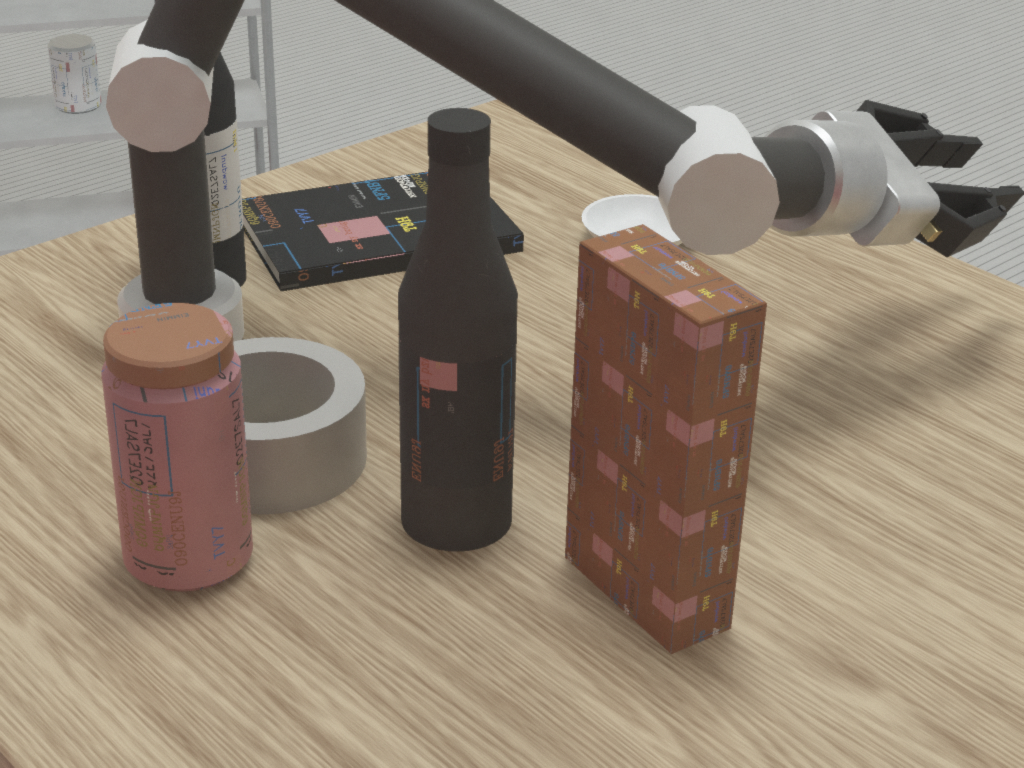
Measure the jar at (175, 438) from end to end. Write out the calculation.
True span: about 14.5 cm
Opposite edges: (166, 303), (186, 590)
Span in pixels = sqrt((186 - 166)^2 + (590 - 303)^2) = 288 px
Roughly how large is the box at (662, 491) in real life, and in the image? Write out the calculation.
True span: about 19.6 cm
Opposite edges: (656, 639), (674, 244)
Span in pixels = sqrt((674 - 656)^2 + (639 - 244)^2) = 395 px
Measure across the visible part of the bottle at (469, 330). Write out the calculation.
True span: about 5.9 cm
Opposite edges: (398, 330), (516, 330)
Span in pixels = 516 - 398 = 118 px
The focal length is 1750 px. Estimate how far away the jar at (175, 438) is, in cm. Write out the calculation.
Distance = focal length * true span / span in pixels = 1750 * 14.5 / 288 = 88.1 cm
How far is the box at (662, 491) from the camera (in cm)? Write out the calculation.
Distance = focal length * true span / span in pixels = 1750 * 19.6 / 395 = 86.8 cm
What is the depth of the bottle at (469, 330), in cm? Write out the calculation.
Distance = focal length * true span / span in pixels = 1750 * 5.9 / 118 = 87.5 cm
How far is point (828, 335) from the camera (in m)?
1.128
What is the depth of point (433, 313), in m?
0.851
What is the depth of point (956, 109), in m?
3.920
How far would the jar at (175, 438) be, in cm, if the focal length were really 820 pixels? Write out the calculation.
Distance = focal length * true span / span in pixels = 820 * 14.5 / 288 = 41.3 cm
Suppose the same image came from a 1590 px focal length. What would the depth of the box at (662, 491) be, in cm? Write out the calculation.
Distance = focal length * true span / span in pixels = 1590 * 19.6 / 395 = 78.9 cm
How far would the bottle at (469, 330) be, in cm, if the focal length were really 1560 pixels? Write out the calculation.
Distance = focal length * true span / span in pixels = 1560 * 5.9 / 118 = 78.0 cm
